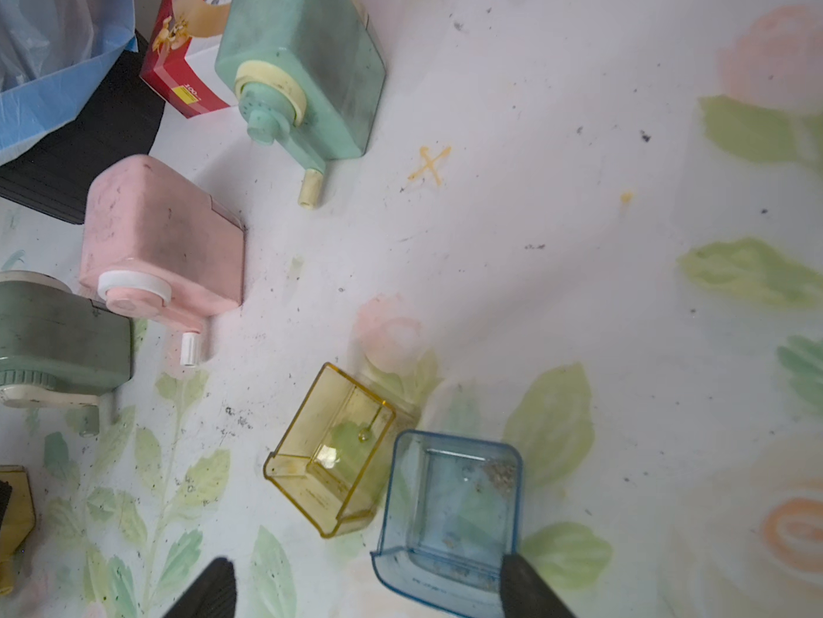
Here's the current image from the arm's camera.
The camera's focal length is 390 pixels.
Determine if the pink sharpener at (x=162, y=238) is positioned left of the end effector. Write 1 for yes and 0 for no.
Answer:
1
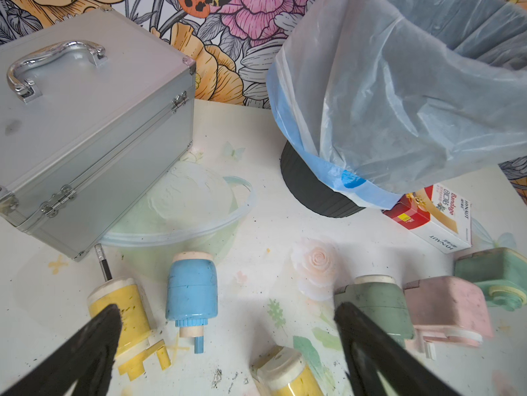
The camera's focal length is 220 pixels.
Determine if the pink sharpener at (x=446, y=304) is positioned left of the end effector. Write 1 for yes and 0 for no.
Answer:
0
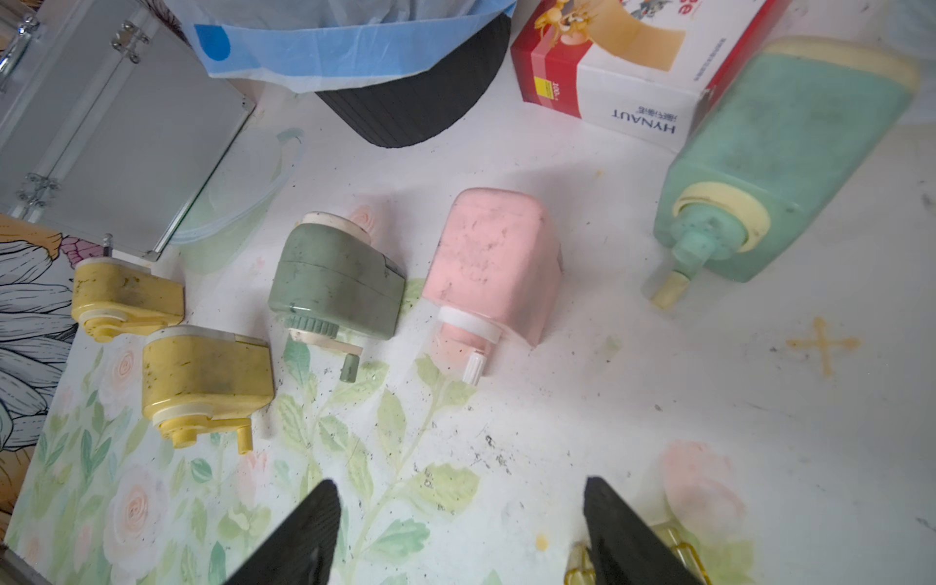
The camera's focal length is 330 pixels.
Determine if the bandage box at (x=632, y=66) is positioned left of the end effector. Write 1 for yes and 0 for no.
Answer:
0
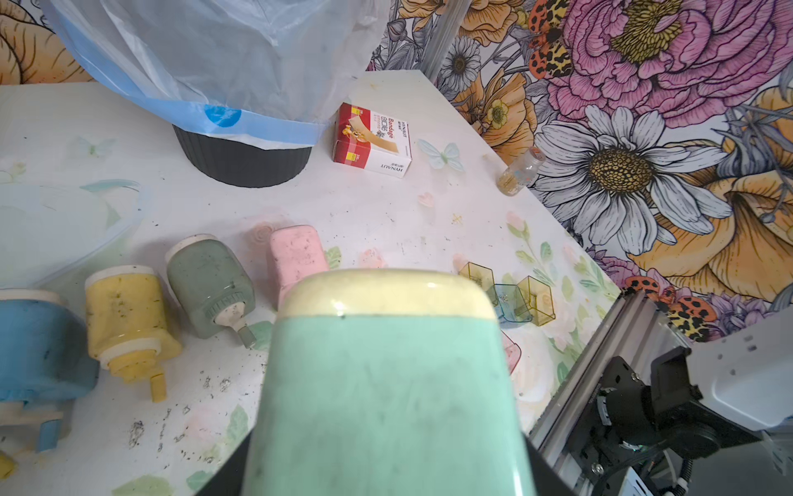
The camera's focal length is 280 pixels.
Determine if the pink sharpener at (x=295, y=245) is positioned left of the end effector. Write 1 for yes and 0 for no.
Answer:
1
